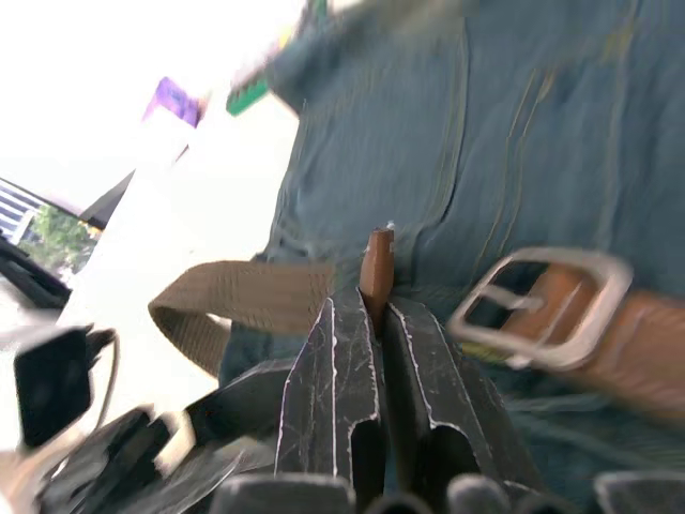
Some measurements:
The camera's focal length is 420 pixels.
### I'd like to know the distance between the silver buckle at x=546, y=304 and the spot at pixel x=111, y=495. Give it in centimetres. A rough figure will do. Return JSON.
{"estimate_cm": 16}

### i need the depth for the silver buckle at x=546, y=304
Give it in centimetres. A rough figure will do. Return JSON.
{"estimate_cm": 13}

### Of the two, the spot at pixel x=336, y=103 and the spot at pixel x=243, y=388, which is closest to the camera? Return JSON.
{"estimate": "spot at pixel x=243, y=388"}

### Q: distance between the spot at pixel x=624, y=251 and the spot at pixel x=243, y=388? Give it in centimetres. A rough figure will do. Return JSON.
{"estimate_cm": 15}

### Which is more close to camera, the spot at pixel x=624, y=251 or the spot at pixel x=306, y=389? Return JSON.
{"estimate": "spot at pixel x=306, y=389"}

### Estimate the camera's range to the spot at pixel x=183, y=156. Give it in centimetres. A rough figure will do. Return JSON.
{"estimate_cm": 59}

